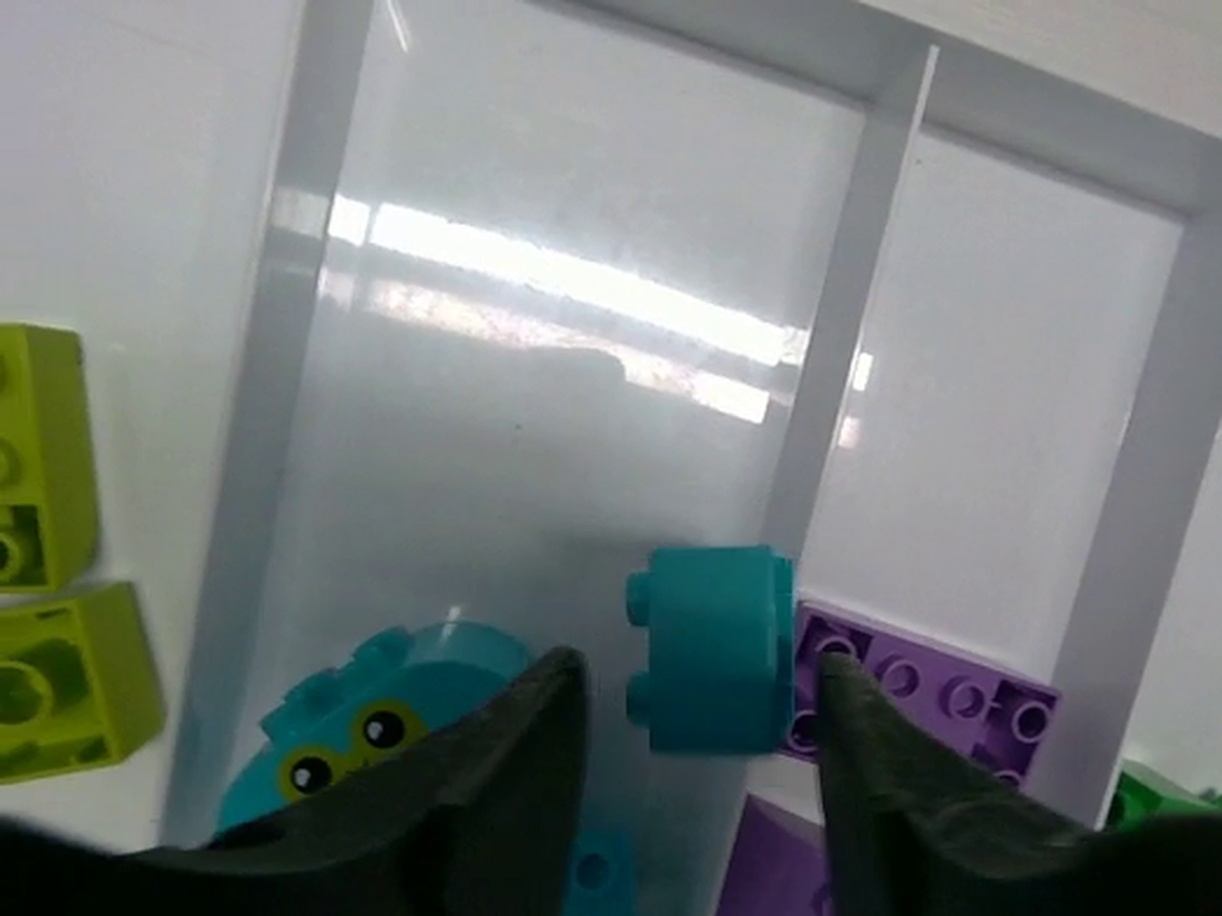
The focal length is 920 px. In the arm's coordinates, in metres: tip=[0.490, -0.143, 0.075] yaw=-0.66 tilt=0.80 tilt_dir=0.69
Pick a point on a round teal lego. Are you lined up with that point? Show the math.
Round teal lego: at (713, 648)
Spot straight below the gripper: (697, 672)
Error right in the picture: about 0.001 m
Error up in the picture: about 0.007 m
Picture right, in the arm's axes = (cos(yaw), sin(yaw)) = (cos(-0.66), sin(-0.66)) = (0.790, -0.613)
Picture up, in the arm's axes = (-sin(yaw), cos(yaw)) = (0.613, 0.790)
Move = error right * picture right + error up * picture up = 0.001 * (0.790, -0.613) + 0.007 * (0.613, 0.790) = (0.005, 0.005) m
Goal = tip + move = (0.490, -0.143) + (0.005, 0.005) = (0.495, -0.138) m
Distance to move = sqrt(0.005^2 + 0.005^2) = 0.007 m
Lined up (within 0.02 m)? 0.007 < 0.02, so yes
